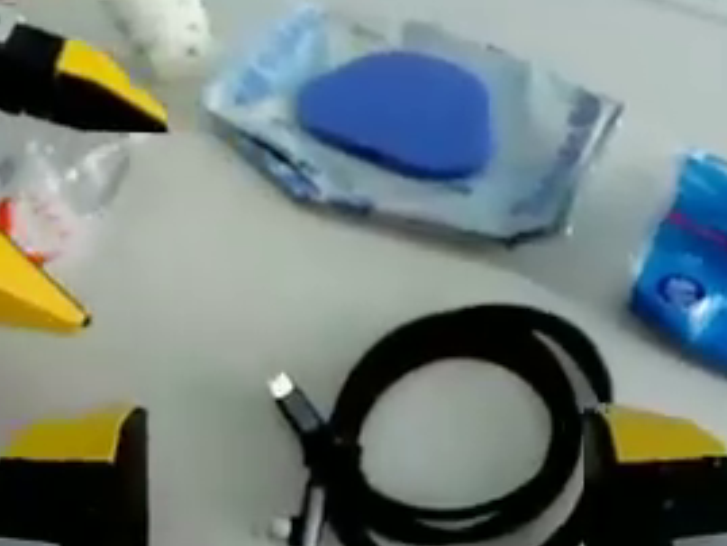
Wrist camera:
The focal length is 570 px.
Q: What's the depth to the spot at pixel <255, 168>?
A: approximately 11.6 in
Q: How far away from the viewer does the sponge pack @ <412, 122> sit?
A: approximately 10.8 in
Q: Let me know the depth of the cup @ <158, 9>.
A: approximately 11.8 in
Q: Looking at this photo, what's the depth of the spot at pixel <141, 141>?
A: approximately 12.8 in
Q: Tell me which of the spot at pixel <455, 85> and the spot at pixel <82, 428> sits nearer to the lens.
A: the spot at pixel <82, 428>
